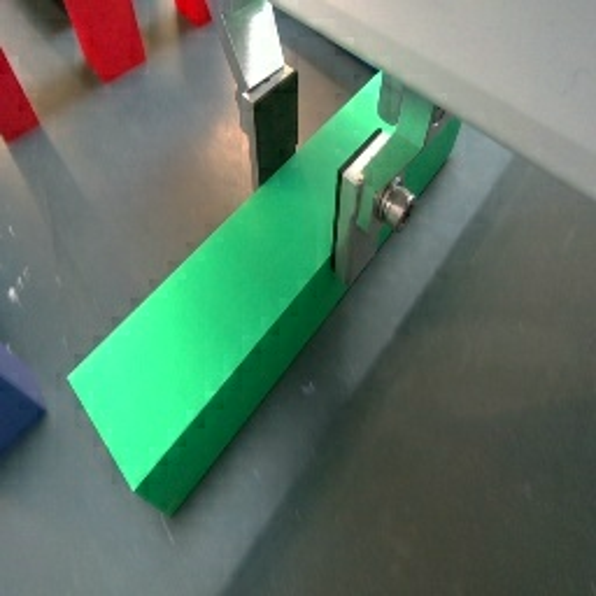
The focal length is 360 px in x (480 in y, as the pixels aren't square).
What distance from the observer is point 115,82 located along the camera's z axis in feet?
0.758

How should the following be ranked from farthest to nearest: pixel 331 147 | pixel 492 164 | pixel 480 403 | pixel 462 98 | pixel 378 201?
pixel 492 164, pixel 331 147, pixel 480 403, pixel 378 201, pixel 462 98

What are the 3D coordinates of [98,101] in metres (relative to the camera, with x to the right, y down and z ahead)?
(-0.120, -0.092, 0.224)

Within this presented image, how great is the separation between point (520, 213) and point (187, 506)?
162 millimetres

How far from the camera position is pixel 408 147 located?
0.113 metres

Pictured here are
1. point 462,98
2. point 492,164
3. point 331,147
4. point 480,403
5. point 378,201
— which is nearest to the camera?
point 462,98

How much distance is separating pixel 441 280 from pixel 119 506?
147 millimetres

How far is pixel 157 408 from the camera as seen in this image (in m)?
0.115

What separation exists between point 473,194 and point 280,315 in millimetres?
132

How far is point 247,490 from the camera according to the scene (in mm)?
135

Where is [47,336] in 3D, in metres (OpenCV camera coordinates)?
(-0.108, 0.013, 0.159)

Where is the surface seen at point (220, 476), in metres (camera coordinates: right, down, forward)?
(-0.027, 0.051, 0.137)

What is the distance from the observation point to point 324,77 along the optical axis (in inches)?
9.31

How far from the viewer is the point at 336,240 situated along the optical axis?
0.438 feet

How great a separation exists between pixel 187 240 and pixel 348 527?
4.81 inches

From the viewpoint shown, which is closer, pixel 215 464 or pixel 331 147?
pixel 215 464

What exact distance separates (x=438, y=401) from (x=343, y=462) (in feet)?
0.133

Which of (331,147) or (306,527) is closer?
(306,527)

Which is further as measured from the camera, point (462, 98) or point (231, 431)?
point (231, 431)

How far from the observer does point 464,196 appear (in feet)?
0.640

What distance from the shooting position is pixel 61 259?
0.576 ft

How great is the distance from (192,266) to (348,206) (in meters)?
0.060

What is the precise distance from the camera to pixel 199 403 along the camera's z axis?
0.381 feet
